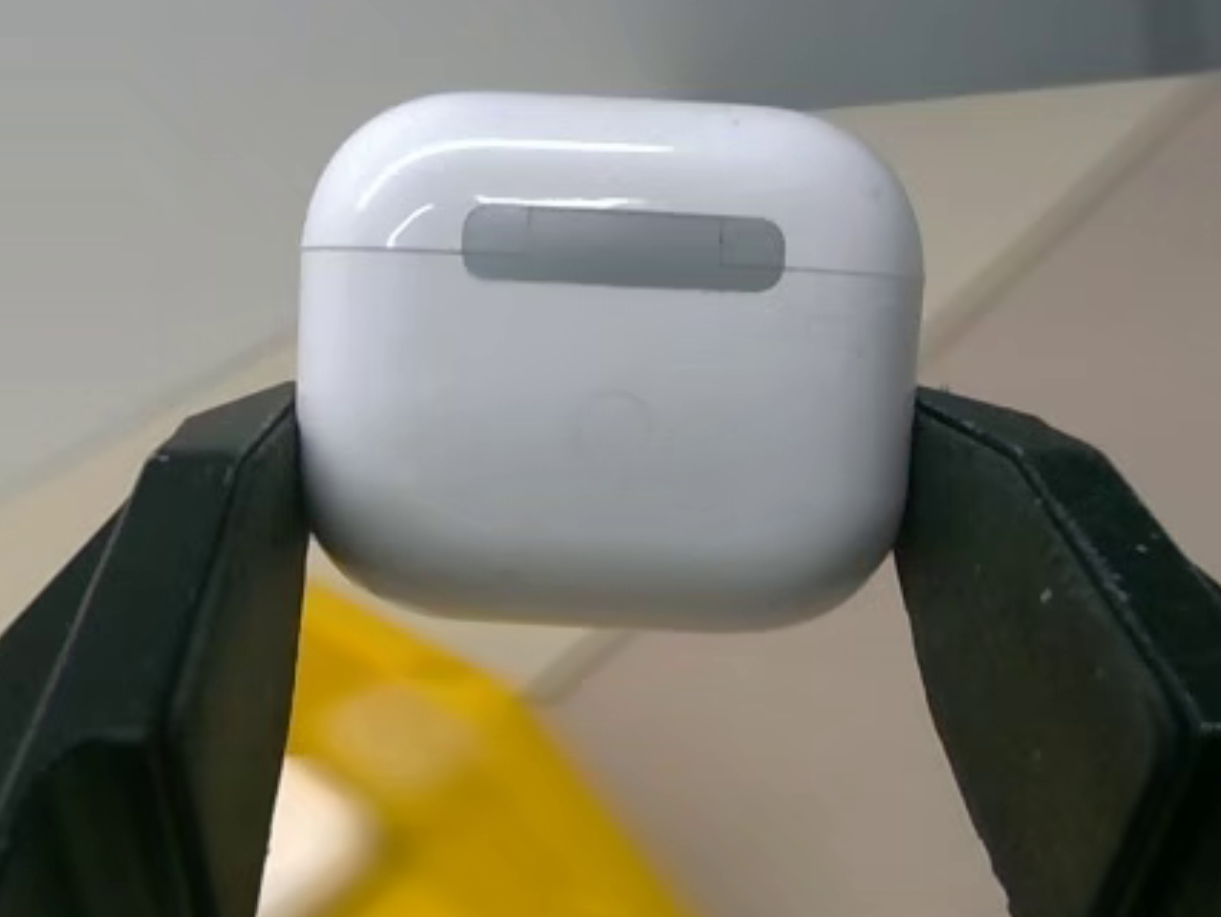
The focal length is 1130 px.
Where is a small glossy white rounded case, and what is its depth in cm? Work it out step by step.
Position in the image: (609, 330)
Edge pixels: (300, 346), (913, 376)
Size in pixels = sqrt((913 - 300)^2 + (376 - 346)^2) = 614 px
True size ≈ 4.8 cm
Depth = focal length * true size / size in pixels = 1130 * 4.8 / 614 = 8.8 cm
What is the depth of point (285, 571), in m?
0.089
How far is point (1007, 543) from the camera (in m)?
0.077
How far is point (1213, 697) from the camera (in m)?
0.060
